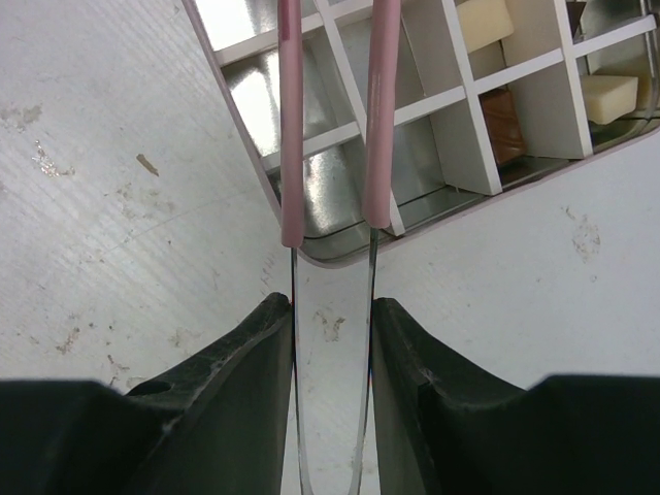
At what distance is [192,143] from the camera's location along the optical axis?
8.31 inches

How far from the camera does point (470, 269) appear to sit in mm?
254

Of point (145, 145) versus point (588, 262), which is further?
point (588, 262)

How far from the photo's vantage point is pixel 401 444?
72mm

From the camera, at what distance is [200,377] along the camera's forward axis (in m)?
0.08

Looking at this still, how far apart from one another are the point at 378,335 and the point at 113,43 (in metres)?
0.18

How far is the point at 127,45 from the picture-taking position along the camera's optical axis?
19.7 centimetres

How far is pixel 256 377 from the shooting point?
0.263 feet

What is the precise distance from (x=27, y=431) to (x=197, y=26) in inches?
7.89

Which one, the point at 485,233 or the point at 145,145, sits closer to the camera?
the point at 145,145

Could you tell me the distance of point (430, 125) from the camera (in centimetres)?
22.5

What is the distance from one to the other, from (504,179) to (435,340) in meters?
0.13

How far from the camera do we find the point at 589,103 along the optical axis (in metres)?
0.21

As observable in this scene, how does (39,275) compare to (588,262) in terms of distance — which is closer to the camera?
(39,275)

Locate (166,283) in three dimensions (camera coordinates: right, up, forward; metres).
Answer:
(-0.081, -0.018, 0.225)

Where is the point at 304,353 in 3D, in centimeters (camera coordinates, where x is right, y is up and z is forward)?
(-1.4, -5.8, 24.8)

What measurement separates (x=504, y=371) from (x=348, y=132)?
0.622 feet
